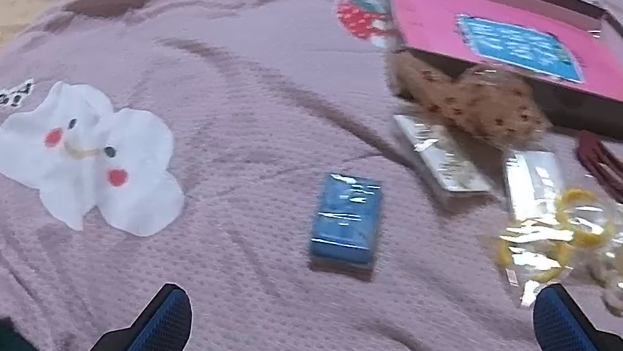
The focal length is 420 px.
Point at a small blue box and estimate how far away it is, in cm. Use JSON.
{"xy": [347, 219], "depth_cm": 20.1}
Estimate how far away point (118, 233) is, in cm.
18.9
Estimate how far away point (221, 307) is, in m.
0.18
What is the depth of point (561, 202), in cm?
21.8
